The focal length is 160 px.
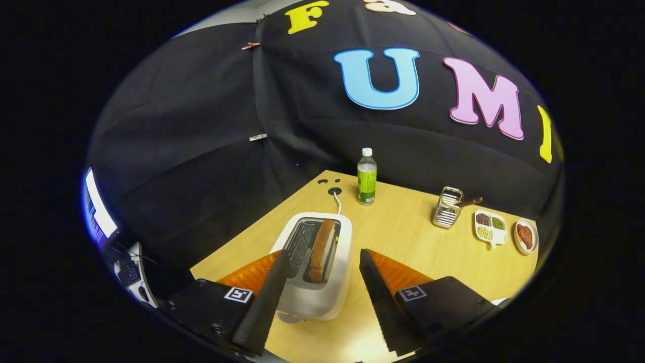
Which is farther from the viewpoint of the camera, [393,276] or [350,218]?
[350,218]

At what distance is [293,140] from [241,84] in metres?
0.497

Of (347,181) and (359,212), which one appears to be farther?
(347,181)

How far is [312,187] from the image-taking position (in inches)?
27.48

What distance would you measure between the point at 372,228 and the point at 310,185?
36.2 centimetres

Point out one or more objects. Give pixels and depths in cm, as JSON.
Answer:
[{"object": "table", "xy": [403, 237], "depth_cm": 41.3}]

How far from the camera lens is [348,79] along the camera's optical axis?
1.701ft

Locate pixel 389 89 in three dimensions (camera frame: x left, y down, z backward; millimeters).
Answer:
(-229, -410, -470)

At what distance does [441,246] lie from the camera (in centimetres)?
35.1

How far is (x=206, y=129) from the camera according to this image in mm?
584

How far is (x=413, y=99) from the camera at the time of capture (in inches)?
17.51

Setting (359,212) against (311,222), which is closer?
(311,222)

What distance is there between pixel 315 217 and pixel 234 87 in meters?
0.870

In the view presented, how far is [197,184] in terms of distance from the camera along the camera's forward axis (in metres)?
0.609

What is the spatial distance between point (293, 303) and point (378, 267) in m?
0.127

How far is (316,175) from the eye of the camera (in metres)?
0.908

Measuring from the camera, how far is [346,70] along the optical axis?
0.496 meters

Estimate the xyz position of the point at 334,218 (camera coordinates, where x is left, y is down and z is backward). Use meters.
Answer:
(-0.013, 0.061, -0.288)
